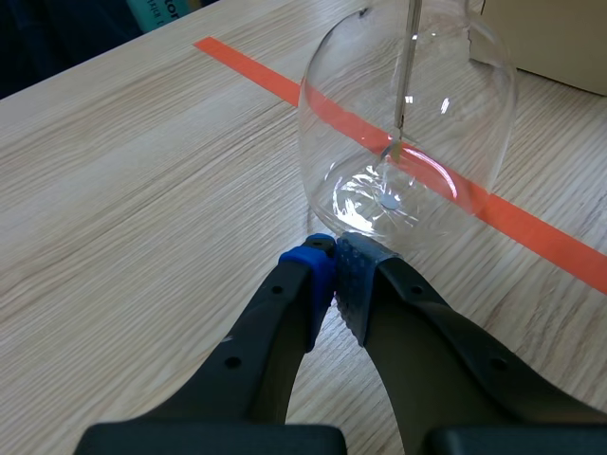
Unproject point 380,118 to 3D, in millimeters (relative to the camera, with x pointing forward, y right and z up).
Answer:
(246, 49, 78)

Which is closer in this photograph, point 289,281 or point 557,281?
point 289,281

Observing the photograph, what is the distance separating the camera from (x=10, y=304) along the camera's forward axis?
19.4 centimetres

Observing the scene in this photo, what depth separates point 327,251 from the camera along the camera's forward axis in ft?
0.400

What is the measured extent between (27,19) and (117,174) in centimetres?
25.0

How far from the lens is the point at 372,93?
26.3 centimetres

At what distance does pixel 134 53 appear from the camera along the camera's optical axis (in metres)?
0.342

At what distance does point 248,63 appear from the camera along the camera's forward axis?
0.309m

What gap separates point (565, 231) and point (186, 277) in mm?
191

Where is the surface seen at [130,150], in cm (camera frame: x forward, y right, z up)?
(25.8, -12.3, 6.0)

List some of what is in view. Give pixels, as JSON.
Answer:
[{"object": "thin metal rod", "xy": [410, 56]}]

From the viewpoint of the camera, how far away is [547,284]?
0.548 feet

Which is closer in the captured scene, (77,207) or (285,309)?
(285,309)

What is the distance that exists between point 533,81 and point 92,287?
0.307m

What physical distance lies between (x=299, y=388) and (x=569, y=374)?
0.107 m

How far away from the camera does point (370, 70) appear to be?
11.03 inches

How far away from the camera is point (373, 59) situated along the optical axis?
28.9 cm
